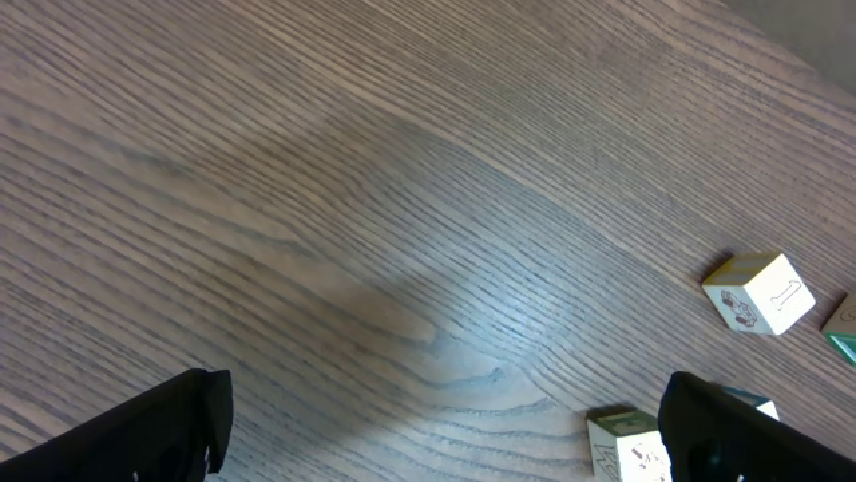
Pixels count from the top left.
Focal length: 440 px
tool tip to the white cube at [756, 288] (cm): 19.9
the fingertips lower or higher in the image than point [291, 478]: higher
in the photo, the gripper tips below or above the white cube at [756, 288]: below
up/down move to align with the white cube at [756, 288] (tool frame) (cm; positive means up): -4.2
